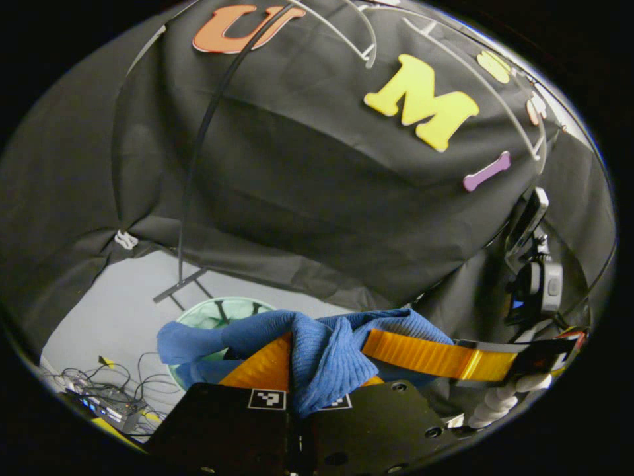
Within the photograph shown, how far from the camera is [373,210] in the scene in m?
0.731

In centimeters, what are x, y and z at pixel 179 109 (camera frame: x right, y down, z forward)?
(-41.2, -46.0, 43.3)

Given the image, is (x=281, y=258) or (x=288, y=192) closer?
(x=288, y=192)

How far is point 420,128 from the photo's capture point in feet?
1.701

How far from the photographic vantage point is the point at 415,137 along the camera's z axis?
54.4cm

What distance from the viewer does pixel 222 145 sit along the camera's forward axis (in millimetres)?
559

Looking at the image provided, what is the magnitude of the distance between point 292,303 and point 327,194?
61.9cm

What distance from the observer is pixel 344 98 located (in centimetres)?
47.6

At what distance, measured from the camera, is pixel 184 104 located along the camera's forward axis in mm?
426

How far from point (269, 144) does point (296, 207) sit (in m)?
0.270

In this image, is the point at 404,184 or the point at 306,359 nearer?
the point at 306,359

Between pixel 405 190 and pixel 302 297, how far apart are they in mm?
746

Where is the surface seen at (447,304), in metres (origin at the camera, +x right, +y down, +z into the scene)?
(0.664, 0.372, 0.870)

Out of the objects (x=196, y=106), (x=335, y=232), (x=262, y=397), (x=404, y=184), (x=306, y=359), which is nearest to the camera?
(x=262, y=397)

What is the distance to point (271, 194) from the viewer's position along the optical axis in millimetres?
699

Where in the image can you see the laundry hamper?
[224, 313]

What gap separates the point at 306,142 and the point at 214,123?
0.294 meters

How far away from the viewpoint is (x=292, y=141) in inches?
22.40
